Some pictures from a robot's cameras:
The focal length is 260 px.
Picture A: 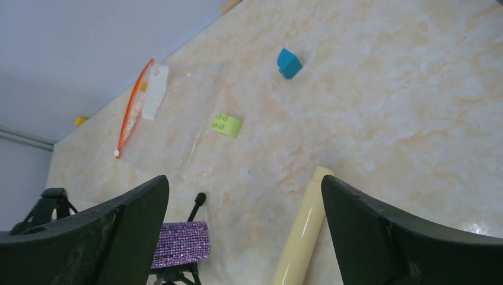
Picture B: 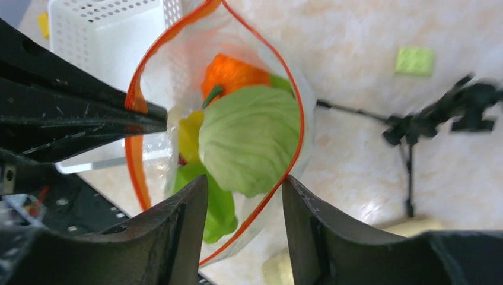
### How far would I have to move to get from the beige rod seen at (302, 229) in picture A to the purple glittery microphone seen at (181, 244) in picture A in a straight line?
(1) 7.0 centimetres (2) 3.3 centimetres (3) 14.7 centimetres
3

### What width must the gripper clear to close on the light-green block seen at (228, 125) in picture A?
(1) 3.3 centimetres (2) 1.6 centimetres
1

